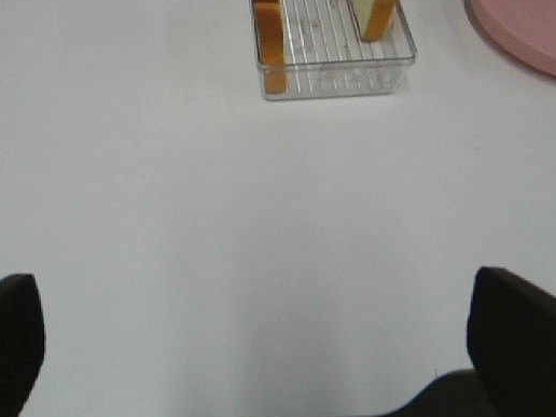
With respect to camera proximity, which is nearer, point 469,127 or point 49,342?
point 49,342

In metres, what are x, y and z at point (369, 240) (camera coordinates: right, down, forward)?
(0.067, 0.024, 0.400)

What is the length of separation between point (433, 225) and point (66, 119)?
0.31 metres

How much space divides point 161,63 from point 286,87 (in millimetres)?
122

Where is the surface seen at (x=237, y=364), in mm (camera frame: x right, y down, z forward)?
(-26, 101, 354)

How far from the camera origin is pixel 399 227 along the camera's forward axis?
0.41m

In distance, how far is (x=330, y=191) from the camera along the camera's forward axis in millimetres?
420

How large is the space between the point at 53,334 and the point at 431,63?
38.9cm

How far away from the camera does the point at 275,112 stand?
45.6 centimetres

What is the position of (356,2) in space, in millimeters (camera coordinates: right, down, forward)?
(75, -198, 505)

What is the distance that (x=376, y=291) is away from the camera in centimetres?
38.2

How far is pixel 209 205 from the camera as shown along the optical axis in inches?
16.09

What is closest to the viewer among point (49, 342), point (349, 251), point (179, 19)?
point (49, 342)

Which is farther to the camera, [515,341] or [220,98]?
[220,98]

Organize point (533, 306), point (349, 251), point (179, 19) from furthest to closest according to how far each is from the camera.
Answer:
1. point (179, 19)
2. point (349, 251)
3. point (533, 306)

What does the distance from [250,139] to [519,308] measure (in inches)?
13.84

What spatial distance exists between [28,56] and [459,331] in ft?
1.40

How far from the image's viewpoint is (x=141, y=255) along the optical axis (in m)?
0.39

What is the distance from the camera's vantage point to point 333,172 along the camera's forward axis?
16.87 inches

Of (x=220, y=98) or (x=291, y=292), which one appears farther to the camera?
(x=220, y=98)

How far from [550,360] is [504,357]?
0.049 ft

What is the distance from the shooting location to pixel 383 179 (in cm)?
42.7

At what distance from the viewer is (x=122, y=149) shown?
1.412 ft
